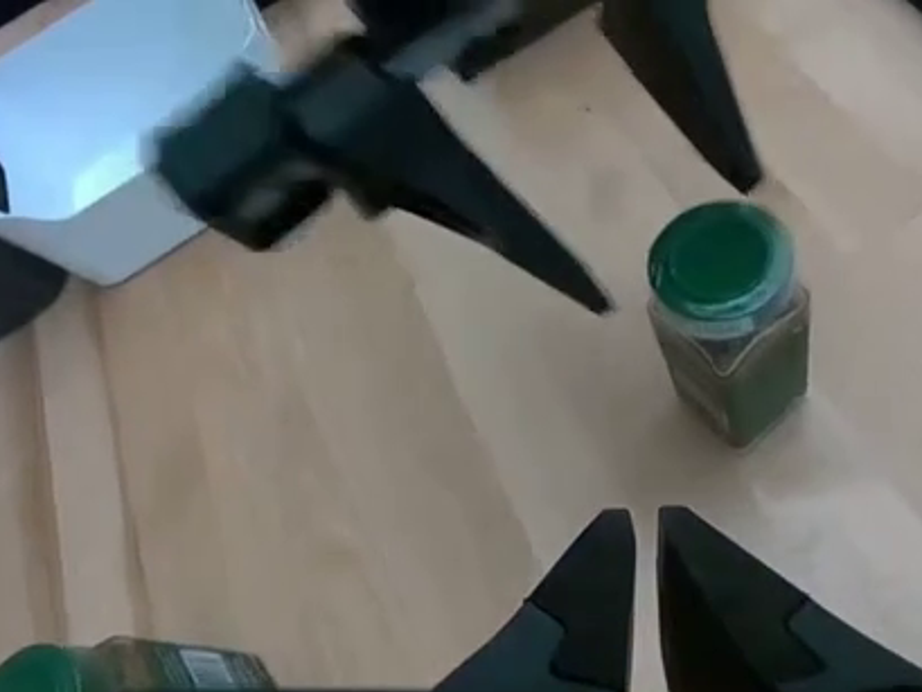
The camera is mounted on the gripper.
If this photo were flipped vertically, which side of the green lid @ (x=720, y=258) would the jar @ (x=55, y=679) appear on, left or right?

Left.

If I stand where the camera is, which way do I move my hand to go from the jar to the green lid, left or right?

Right.

